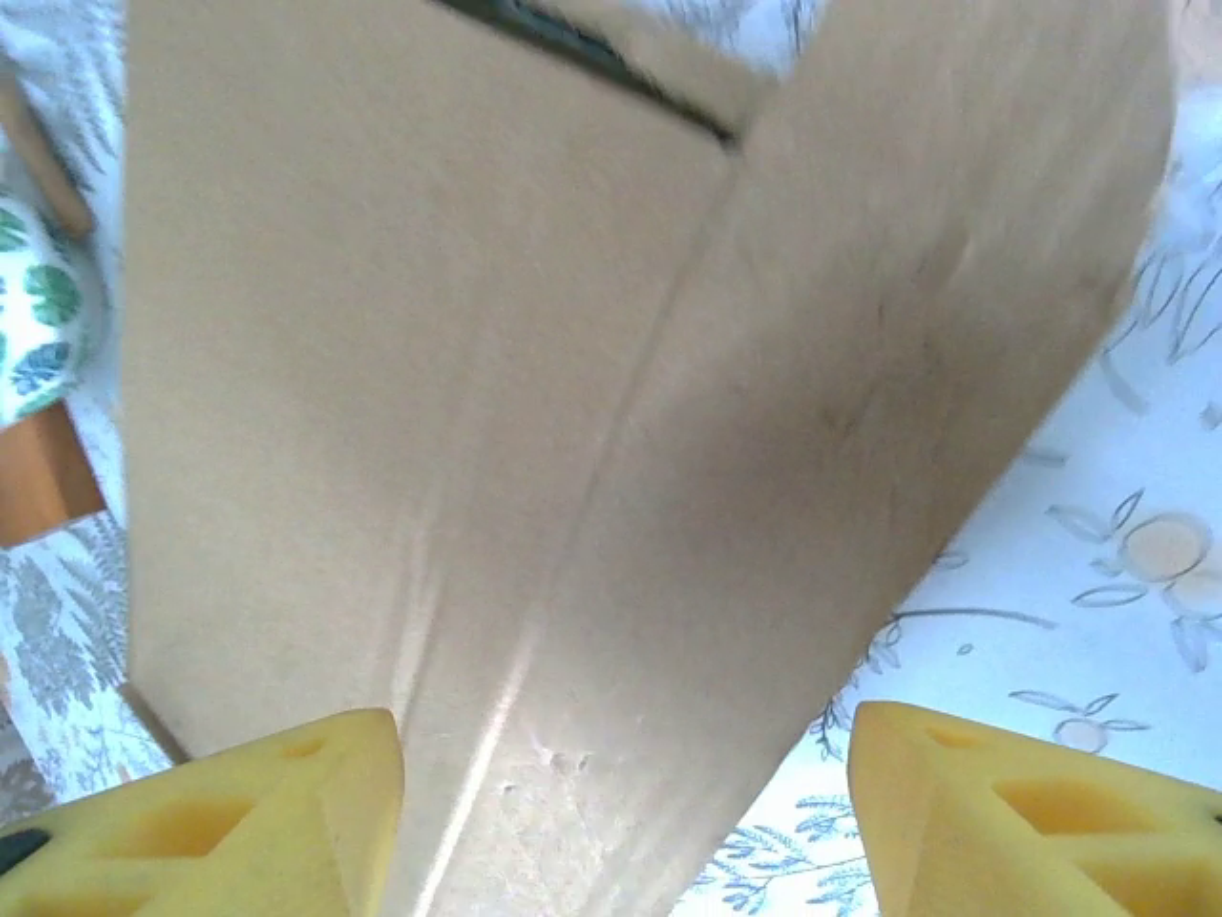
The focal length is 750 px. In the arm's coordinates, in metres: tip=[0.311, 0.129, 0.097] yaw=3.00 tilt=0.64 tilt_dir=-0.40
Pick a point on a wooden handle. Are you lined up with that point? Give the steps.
Wooden handle: pixel (48, 163)
Where the gripper would land if lowered straight down: (840, 541)
Offset right in the picture ≈ -0.329 m
Offset up in the picture ≈ 0.093 m
Picture right, in the arm's axes = (cos(yaw), sin(yaw)) = (cos(3.00), sin(3.00)) = (-0.990, 0.141)
Picture up, in the arm's axes = (-sin(yaw), cos(yaw)) = (-0.141, -0.990)
Move = offset right · picture right + offset up · picture up = -0.329 · (-0.990, 0.141) + 0.093 · (-0.141, -0.990) = (0.313, -0.138) m
Goal = tip + move = (0.311, 0.129) + (0.313, -0.138) = (0.624, -0.009) m
Distance to move = √(0.313² + (-0.138)²) = 0.342 m
Lined up (within 0.02 m)? 0.342 ≥ 0.02, so no
